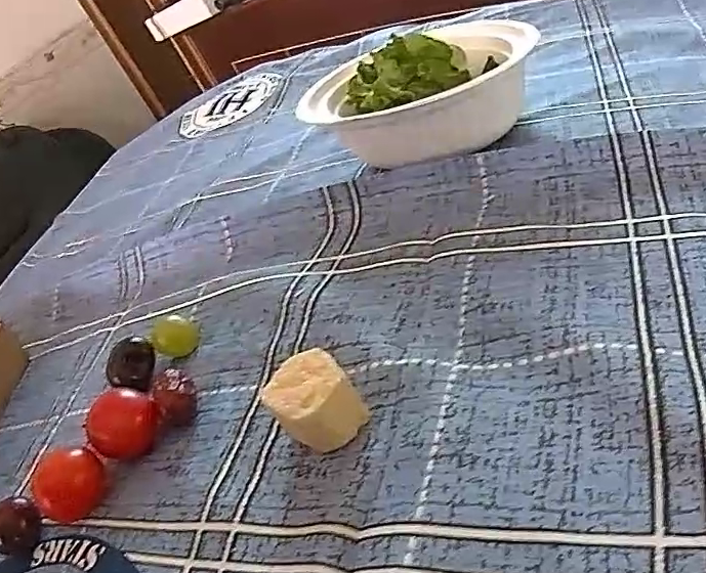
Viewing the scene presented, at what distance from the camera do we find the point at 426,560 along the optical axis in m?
0.165

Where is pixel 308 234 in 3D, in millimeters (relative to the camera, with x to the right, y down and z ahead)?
(-24, -30, 357)

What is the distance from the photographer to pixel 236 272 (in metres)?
0.358

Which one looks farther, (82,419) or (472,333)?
(82,419)

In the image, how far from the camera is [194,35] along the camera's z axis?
124.9 cm

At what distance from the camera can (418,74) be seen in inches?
13.44

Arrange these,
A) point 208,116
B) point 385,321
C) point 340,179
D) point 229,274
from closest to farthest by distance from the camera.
point 385,321 < point 229,274 < point 340,179 < point 208,116

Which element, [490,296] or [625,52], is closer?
[490,296]

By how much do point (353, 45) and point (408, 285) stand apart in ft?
1.521

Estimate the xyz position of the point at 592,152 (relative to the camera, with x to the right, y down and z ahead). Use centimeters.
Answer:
(11.6, -7.2, 29.7)

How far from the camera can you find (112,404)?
259 millimetres

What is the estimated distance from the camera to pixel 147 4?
1449mm

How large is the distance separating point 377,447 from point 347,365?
46 mm

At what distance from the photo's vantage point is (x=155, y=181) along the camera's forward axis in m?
0.600

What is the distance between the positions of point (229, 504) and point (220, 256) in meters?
0.197

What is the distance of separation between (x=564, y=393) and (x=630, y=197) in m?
0.124

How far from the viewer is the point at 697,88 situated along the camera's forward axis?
13.60 inches

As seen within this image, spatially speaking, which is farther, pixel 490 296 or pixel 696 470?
pixel 490 296

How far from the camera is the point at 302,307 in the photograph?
29.4 centimetres

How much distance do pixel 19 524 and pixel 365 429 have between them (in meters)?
0.164

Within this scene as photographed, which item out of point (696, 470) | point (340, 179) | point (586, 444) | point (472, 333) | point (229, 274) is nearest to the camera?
point (696, 470)

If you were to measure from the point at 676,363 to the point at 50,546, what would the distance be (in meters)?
0.264

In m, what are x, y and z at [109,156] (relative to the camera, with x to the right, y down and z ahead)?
(-0.579, -0.347, 1.447)
